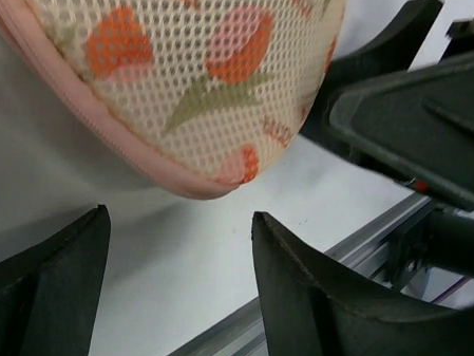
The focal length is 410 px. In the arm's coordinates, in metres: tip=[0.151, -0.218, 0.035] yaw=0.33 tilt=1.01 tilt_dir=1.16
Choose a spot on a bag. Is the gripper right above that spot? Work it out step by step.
Bag: at (182, 29)
Where the gripper would land: (135, 203)
Offset right in the image ~ -0.017 m, ignoring height (the point only appears right of the landing spot because of the viewpoint)
Offset up in the image ~ 0.063 m
Image right, in the arm's axes = (cos(yaw), sin(yaw)) = (cos(0.33), sin(0.33)) = (0.946, 0.324)
Image up, in the arm's axes = (-sin(yaw), cos(yaw)) = (-0.324, 0.946)
Move = offset right * image right + offset up * image up = -0.017 * (0.946, 0.324) + 0.063 * (-0.324, 0.946) = (-0.036, 0.054) m
Goal = tip + move = (0.151, -0.218) + (-0.036, 0.054) = (0.115, -0.164) m
Distance to move = sqrt((-0.036)**2 + 0.054**2) = 0.065 m
Lined up (within 0.02 m)? 0.065 >= 0.02, so no
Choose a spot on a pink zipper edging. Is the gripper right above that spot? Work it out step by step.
Pink zipper edging: at (170, 175)
Where the gripper would land: (135, 203)
Offset right in the image ~ -0.015 m, ignoring height (the point only appears right of the landing spot because of the viewpoint)
Offset up in the image ~ 0.020 m
Image right, in the arm's axes = (cos(yaw), sin(yaw)) = (cos(0.33), sin(0.33)) = (0.946, 0.324)
Image up, in the arm's axes = (-sin(yaw), cos(yaw)) = (-0.324, 0.946)
Move = offset right * image right + offset up * image up = -0.015 * (0.946, 0.324) + 0.020 * (-0.324, 0.946) = (-0.021, 0.014) m
Goal = tip + move = (0.151, -0.218) + (-0.021, 0.014) = (0.130, -0.204) m
Distance to move = sqrt((-0.021)**2 + 0.014**2) = 0.025 m
Lined up (within 0.02 m)? 0.025 >= 0.02, so no
